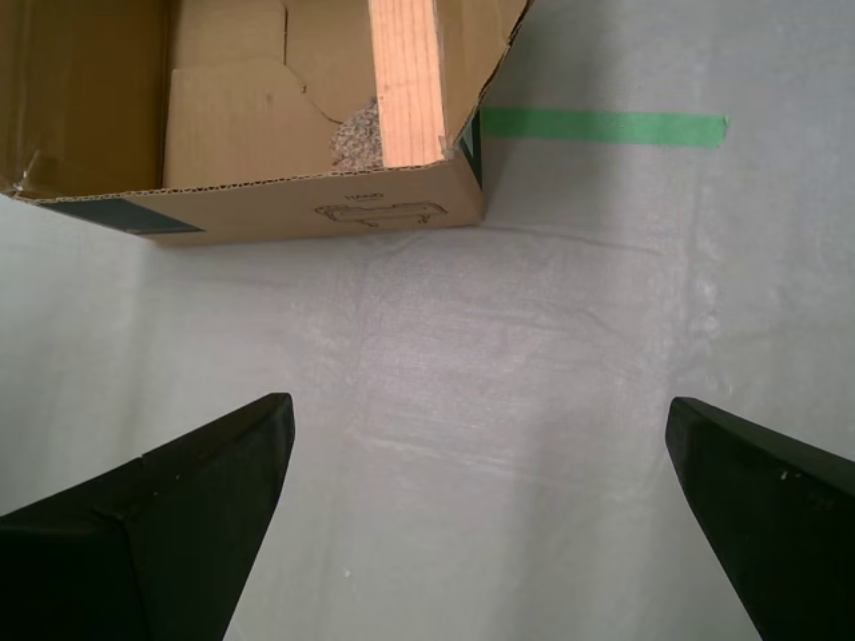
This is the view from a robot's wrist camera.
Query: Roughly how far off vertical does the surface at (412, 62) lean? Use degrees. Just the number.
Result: 86
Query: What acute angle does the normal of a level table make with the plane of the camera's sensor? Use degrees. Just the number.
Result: 75
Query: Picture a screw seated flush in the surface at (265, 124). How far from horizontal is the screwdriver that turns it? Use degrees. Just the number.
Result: 87
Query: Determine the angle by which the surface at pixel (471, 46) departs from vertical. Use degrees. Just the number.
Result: 29
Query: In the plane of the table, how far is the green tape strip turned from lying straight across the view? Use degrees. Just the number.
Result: 9
